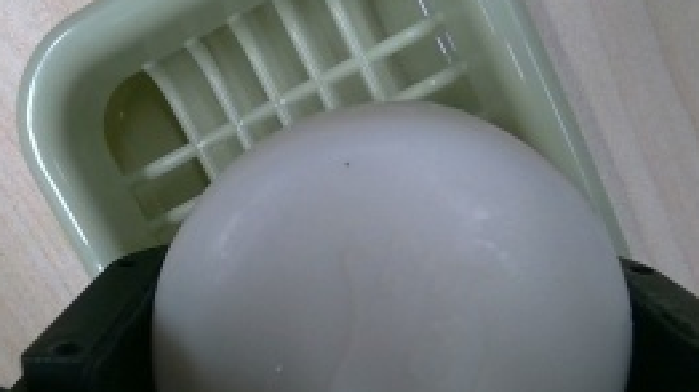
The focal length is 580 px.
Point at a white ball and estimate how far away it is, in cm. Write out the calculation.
Position in the image: (393, 316)
Opposite edges: (156, 332), (628, 332)
Size in pixels = 628 - 156 = 472 px
Real size ≈ 5.9 cm
Depth = focal length · real size / size in pixels = 580 · 5.9 / 472 = 7.2 cm
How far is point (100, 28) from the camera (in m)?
0.09
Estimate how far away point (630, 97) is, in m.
0.12
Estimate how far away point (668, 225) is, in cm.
12.7
